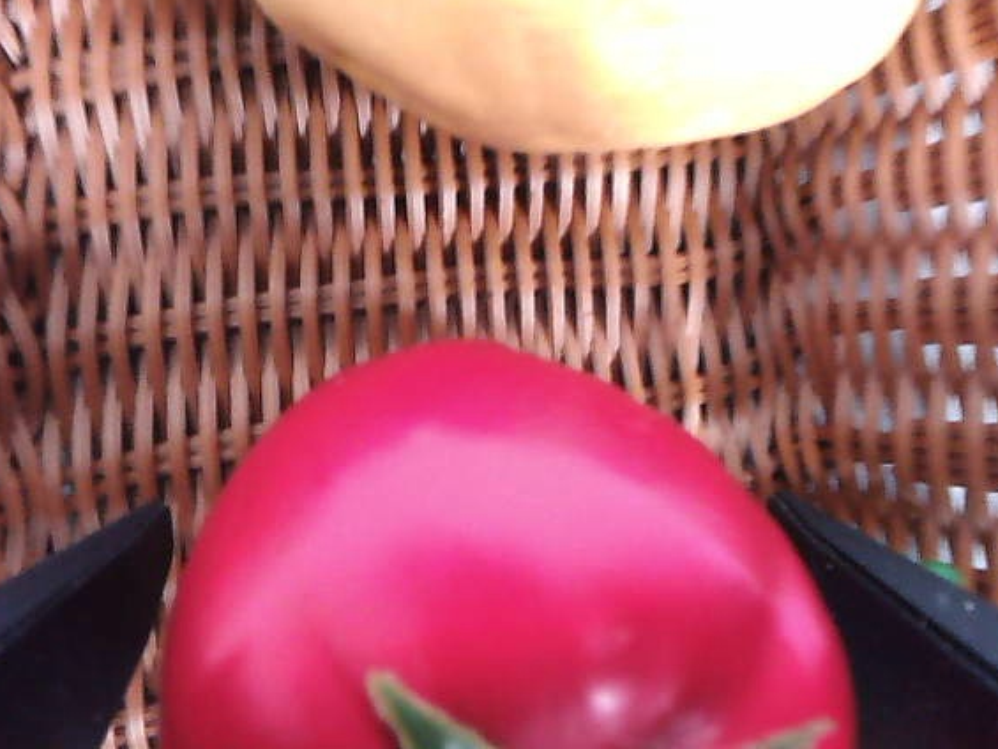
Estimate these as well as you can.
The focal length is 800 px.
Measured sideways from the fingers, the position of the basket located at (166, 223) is 54 millimeters left.
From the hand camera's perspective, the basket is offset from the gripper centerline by 39 millimeters up.
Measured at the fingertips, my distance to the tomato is 50 millimeters.
